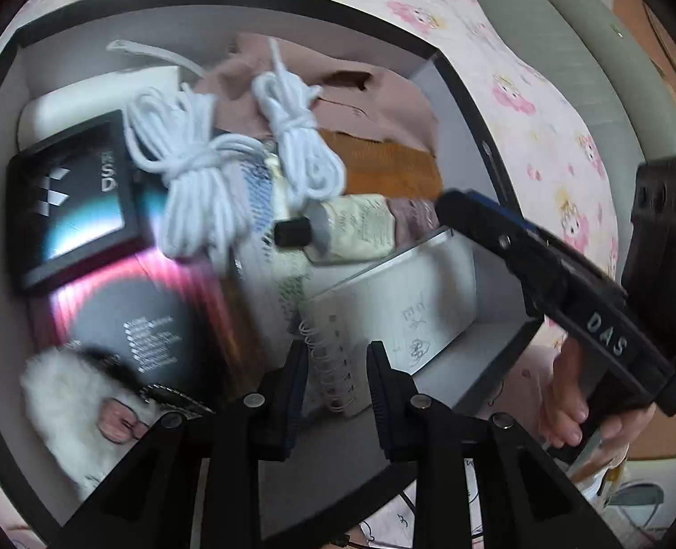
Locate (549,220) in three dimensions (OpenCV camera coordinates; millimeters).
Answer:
(247, -64, 248)

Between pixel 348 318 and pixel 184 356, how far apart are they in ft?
0.27

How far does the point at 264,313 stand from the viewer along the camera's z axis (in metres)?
0.13

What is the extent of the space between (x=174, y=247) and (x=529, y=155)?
368 millimetres

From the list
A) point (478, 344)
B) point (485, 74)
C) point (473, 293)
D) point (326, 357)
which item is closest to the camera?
point (326, 357)

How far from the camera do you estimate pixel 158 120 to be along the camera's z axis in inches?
3.49

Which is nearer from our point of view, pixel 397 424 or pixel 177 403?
pixel 397 424

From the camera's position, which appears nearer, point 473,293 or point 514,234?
point 514,234

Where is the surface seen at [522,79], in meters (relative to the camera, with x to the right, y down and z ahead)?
(0.311, -0.329, 0.294)

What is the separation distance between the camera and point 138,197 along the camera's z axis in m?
0.09

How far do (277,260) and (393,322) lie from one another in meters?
0.07

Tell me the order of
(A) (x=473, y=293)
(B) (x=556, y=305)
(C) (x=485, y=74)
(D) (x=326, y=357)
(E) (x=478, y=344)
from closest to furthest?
(B) (x=556, y=305), (D) (x=326, y=357), (E) (x=478, y=344), (A) (x=473, y=293), (C) (x=485, y=74)

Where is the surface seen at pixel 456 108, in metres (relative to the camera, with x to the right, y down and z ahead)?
(0.095, -0.133, 0.176)

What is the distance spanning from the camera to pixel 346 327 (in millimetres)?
137

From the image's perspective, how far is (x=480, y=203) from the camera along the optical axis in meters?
0.11

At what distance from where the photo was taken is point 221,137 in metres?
0.11

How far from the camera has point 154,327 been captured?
0.10 m

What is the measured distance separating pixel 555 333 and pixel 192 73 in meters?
0.42

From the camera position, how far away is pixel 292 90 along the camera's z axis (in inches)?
4.81

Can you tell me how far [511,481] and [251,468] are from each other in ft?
0.21

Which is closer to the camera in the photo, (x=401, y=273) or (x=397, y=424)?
(x=397, y=424)

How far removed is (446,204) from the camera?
0.12 metres

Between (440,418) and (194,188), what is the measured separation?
11.9cm
